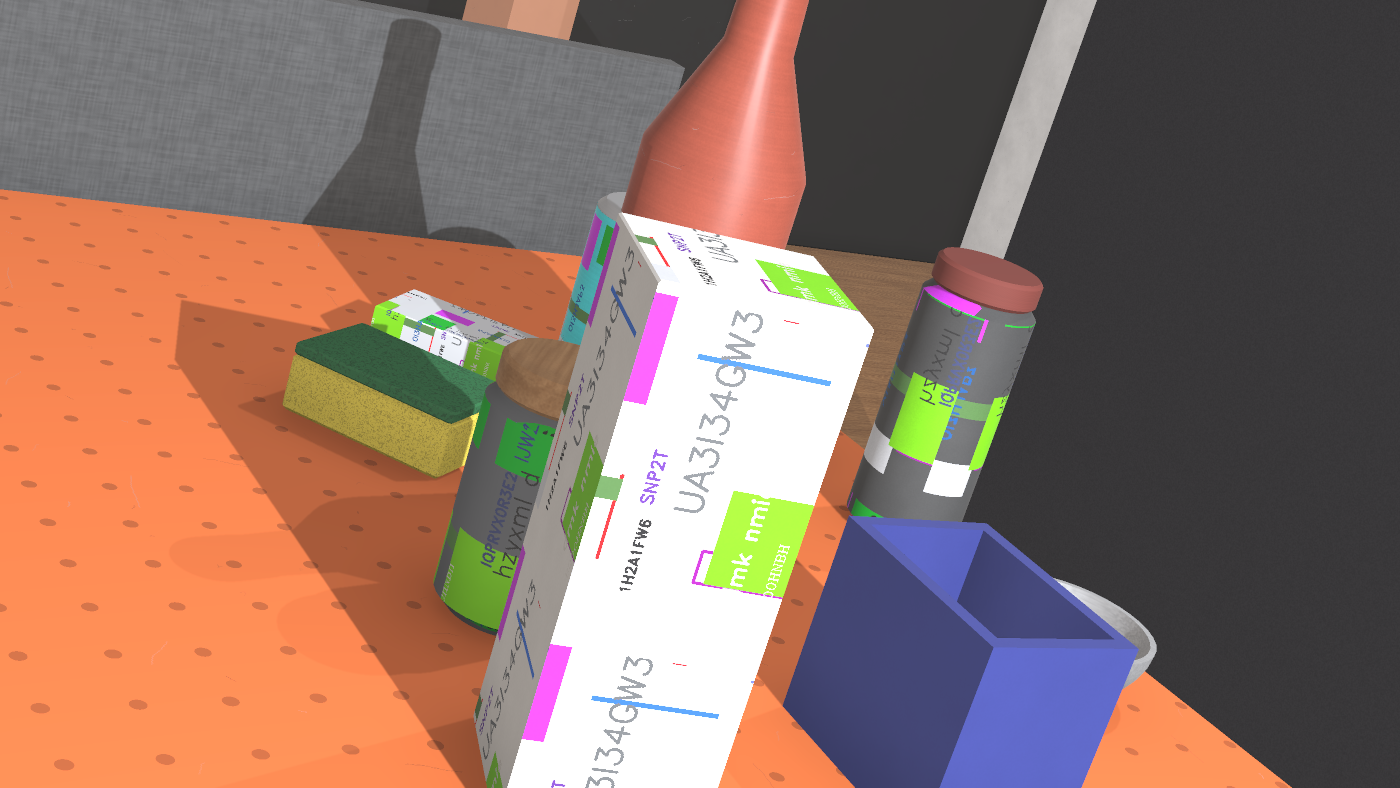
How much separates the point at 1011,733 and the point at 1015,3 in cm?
363.0

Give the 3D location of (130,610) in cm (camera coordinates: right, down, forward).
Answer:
(-21.1, 8.0, 70.3)

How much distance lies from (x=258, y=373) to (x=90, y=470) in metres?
0.162

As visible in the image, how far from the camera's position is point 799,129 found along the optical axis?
835 mm

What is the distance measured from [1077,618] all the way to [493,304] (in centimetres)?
52.8

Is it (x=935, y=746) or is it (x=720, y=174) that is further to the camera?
(x=720, y=174)

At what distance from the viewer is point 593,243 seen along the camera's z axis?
1.027 metres

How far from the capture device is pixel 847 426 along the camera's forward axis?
309.3 cm

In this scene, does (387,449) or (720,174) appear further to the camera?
(387,449)

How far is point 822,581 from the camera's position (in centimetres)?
91.5

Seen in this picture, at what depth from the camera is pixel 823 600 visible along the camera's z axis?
76.5 centimetres

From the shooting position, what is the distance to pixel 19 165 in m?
1.113

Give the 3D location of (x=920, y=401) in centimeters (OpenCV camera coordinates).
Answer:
(11.1, 0.4, 95.7)

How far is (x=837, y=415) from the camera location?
0.606 meters

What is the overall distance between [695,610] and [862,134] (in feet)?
11.621

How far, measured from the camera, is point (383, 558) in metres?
0.803

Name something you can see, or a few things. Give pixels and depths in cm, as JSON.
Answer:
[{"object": "jar", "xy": [947, 388], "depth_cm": 95.0}, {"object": "bin", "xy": [944, 672], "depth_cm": 69.8}]

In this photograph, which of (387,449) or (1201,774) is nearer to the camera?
(1201,774)
